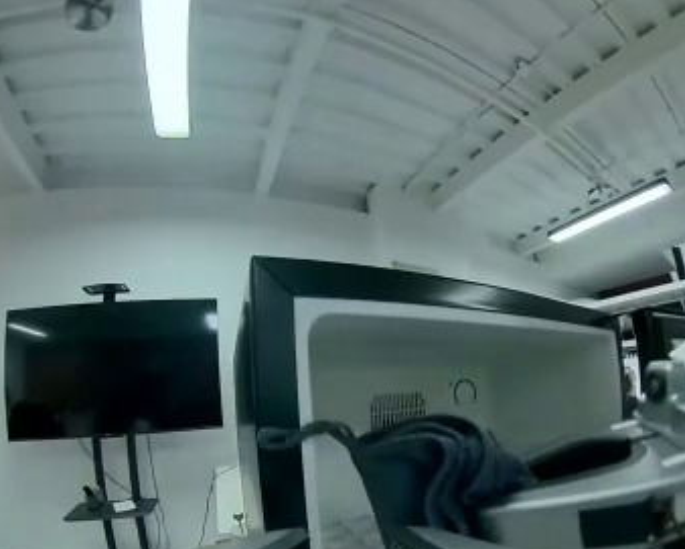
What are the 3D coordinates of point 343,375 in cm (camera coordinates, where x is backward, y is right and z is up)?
(-36.3, 0.1, -12.4)

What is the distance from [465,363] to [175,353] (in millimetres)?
1514

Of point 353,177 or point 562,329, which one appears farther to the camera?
point 353,177

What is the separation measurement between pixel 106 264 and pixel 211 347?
1160 mm

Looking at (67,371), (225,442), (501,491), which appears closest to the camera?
(501,491)

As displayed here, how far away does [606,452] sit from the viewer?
0.371 feet

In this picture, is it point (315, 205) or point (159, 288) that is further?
point (315, 205)

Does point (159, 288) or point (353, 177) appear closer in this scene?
point (159, 288)

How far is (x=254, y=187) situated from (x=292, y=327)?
2.624 meters

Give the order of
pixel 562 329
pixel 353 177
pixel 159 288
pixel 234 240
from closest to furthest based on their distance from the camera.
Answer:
pixel 562 329
pixel 159 288
pixel 234 240
pixel 353 177

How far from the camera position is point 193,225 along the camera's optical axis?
7.473 feet

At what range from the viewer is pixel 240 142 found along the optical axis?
2.209 m

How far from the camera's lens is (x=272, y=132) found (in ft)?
6.536

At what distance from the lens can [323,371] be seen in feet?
1.161

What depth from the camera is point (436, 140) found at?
233.6 centimetres

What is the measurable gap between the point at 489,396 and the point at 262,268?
0.434m

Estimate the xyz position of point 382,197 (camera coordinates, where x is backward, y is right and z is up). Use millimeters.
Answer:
(-2803, 344, 688)

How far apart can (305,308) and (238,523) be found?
2.449 ft

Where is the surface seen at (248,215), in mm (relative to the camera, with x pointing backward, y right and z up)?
(-2466, -735, 484)

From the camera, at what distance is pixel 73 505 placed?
1.154 metres

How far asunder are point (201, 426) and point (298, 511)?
1578mm

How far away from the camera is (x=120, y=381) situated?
4.325 ft

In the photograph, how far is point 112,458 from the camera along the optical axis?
1.365 m
